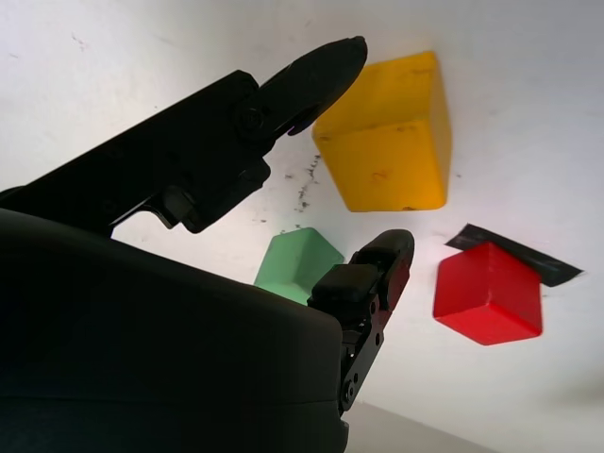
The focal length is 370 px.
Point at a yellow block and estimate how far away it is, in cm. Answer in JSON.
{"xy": [386, 131], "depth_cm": 13.7}
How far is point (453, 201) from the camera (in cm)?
22.5
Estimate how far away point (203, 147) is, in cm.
8.4
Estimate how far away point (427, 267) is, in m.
0.290
